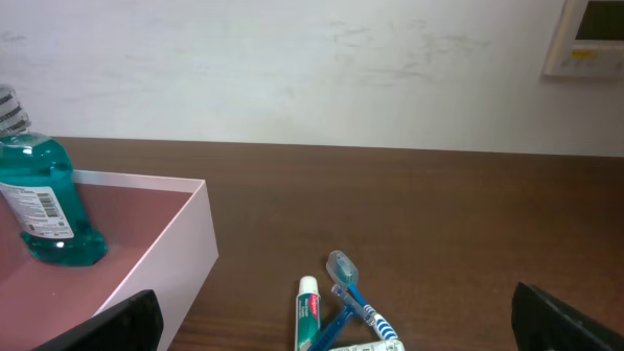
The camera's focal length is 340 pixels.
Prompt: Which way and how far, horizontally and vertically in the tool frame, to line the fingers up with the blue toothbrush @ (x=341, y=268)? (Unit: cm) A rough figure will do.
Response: The gripper should go 2 cm right and 14 cm down.

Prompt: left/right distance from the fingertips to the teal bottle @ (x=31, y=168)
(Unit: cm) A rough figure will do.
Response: Probably 24 cm left.

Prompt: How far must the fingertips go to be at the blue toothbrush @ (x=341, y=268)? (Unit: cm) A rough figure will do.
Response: Looks like 23 cm.

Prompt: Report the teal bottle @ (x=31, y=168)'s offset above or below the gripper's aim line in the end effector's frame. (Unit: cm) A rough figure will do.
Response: For the arm to point straight at the teal bottle @ (x=31, y=168), its up/down shift in the gripper's frame is 3 cm down.

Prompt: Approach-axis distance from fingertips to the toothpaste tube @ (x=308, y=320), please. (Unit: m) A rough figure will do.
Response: The toothpaste tube @ (x=308, y=320): 0.13 m.

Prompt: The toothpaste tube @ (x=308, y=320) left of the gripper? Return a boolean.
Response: True

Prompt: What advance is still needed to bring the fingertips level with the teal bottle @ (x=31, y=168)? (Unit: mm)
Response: It's 184 mm.

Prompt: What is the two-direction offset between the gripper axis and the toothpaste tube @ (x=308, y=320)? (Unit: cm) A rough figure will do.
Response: Go 1 cm left and 14 cm down.

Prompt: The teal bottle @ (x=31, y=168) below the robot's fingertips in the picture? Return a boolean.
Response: False.

